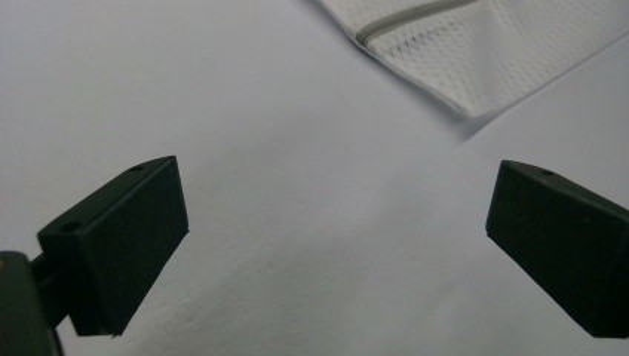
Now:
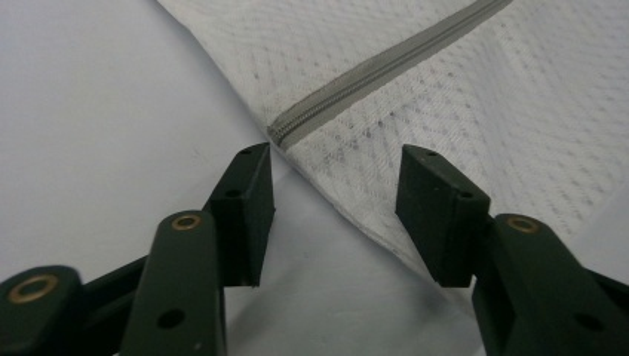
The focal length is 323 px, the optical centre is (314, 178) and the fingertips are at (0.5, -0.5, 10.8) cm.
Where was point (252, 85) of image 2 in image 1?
[347, 14]
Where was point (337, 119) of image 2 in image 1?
[401, 28]
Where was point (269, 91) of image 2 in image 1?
[357, 16]
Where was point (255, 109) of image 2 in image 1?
[349, 25]
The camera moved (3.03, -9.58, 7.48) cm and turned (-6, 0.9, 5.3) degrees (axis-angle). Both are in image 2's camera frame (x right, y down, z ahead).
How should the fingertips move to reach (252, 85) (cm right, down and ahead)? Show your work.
In image 1: (347, 14)
Lens distortion: small
Without the rotation = (347, 14) rotated by (6, -0.9, -5.3) degrees = (326, -33)
Parallax in y = -33 - 85 = -118 px
Pixels from centre = -33 - 178 = -211 px
Depth = (focal length * move down - pixels from centre * move ahead) / parallax = (323 * (-9.58) - (-211) * 7.48) / (-118) = (-3094.34 - (-1578.28)) / (-118) = -1516.06 / (-118) = 12.8 cm
Right of the camera = (x - centre x) * depth / focal length = (252 - 314) * 12.8 / 323 = -2.5 cm
Down from the camera = (y - centre y) * depth / focal length = (85 - 178) * 12.8 / 323 = -3.7 cm
From the fingertips = (right, down, depth) - fingertips = (-2.5, -3.7, 12.8) - (0.5, -0.5, 10.8) = (-3.0, -3.2, 2.0) cm
Would closing now pinch that exact spot? no
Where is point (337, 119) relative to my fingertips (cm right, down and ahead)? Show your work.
In image 1: (401, 28)
Lens distortion: small
Without the rotation = (401, 28) rotated by (6, -0.9, -5.3) degrees = (384, -22)
Parallax in y = -22 - 119 = -141 px
Pixels from centre = -22 - 178 = -200 px
Depth = (focal length * move down - pixels from centre * move ahead) / parallax = (323 * (-9.58) - (-200) * 7.48) / (-141) = (-3094.34 - (-1496)) / (-141) = -1598.34 / (-141) = 11.3 cm
Right of the camera = (x - centre x) * depth / focal length = (337 - 314) * 11.3 / 323 = 0.8 cm
Down from the camera = (y - centre y) * depth / focal length = (119 - 178) * 11.3 / 323 = -2.1 cm
From the fingertips = (right, down, depth) - fingertips = (0.8, -2.1, 11.3) - (0.5, -0.5, 10.8) = (0.3, -1.6, 0.5) cm
Would closing now pinch that exact spot? maybe
